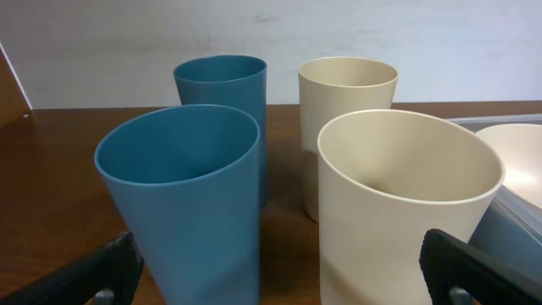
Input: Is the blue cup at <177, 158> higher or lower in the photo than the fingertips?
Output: Higher
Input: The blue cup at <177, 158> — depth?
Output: 20.8 centimetres
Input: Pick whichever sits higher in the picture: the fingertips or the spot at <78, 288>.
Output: The fingertips
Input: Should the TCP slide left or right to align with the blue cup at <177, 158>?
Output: Left
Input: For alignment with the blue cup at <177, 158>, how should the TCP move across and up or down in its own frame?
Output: 7.5 centimetres left, 3.0 centimetres down
